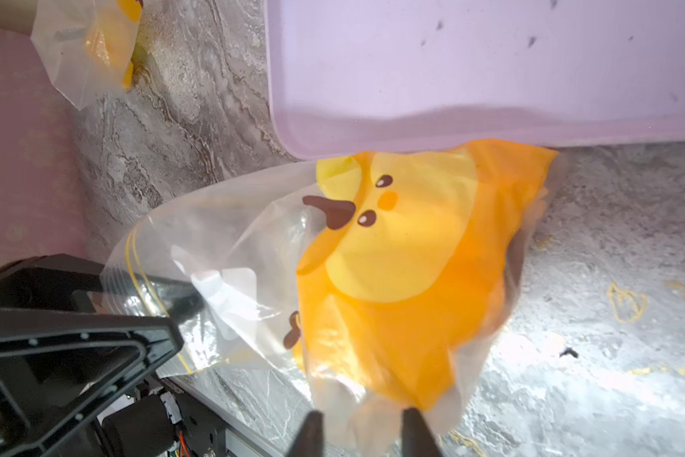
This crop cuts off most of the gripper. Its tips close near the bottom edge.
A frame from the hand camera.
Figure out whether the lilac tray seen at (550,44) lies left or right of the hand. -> Should be right.
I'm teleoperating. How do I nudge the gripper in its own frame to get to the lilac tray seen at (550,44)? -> Go 82 millimetres right, 93 millimetres up and 104 millimetres forward.
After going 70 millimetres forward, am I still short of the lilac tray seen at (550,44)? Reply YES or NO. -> YES.
